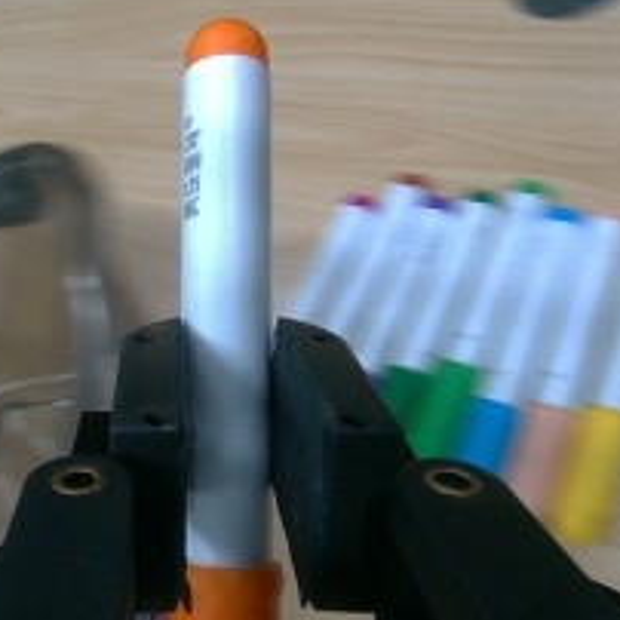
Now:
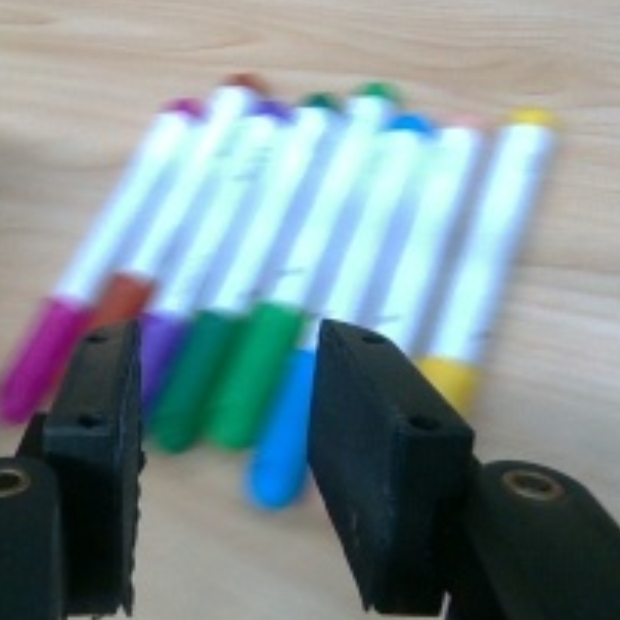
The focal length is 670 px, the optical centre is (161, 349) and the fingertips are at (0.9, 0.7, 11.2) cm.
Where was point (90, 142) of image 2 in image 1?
[278, 228]
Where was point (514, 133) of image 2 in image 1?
out of view
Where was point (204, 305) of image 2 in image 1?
[392, 363]
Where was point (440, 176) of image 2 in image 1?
[593, 257]
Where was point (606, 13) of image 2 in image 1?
out of view
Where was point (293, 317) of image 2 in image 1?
[468, 373]
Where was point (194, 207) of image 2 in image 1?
[378, 283]
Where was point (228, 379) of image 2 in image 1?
[417, 423]
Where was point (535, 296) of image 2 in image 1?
out of view
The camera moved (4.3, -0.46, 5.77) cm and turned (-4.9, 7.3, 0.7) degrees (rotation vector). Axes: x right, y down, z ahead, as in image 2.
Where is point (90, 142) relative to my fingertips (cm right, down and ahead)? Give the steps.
Same point in image 1: (278, 228)
Lens distortion: small
Corrected for the turn = (278, 228) rotated by (4.9, -7.3, -0.7) degrees = (191, 169)
Parallax in x = 191 - 90 = 101 px
Pixels from centre = 191 - 161 = 30 px
Depth = (focal length * move right - pixels from centre * move ahead) / parallax = (670 * 4.3 - 30 * 5.77) / 101 = (2881 - 173.1) / 101 = 2707.9 / 101 = 26.8 cm
Right of the camera = (x - centre x) * depth / focal length = (90 - 161) * 26.8 / 670 = -2.8 cm
Down from the camera = (y - centre y) * depth / focal length = (142 - 349) * 26.8 / 670 = -8.3 cm
Offset = (right, down, depth) - fingertips = (-2.8, -8.3, 26.8) - (0.9, 0.7, 11.2) = (-3.7, -9.0, 15.6) cm
Between the fingers? no
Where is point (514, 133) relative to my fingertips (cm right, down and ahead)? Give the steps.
Same point in image 1: out of view, so can't triangulate
Depth ≈ 20.4 cm
Right of the camera = (x - centre x) * depth / focal length = (514 - 161) * 20.4 / 670 = 10.7 cm
Down from the camera = (y - centre y) * depth / focal length = (133 - 349) * 20.4 / 670 = -6.6 cm
Offset = (right, down, depth) - fingertips = (10.7, -6.6, 20.4) - (0.9, 0.7, 11.2) = (9.8, -7.3, 9.2) cm
Between the fingers? no
